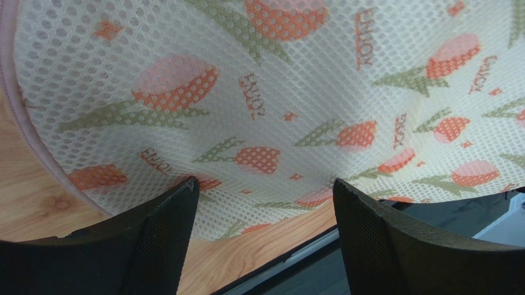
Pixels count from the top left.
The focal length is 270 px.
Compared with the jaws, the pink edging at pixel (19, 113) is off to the left.
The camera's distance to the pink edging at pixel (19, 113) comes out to 97 mm.
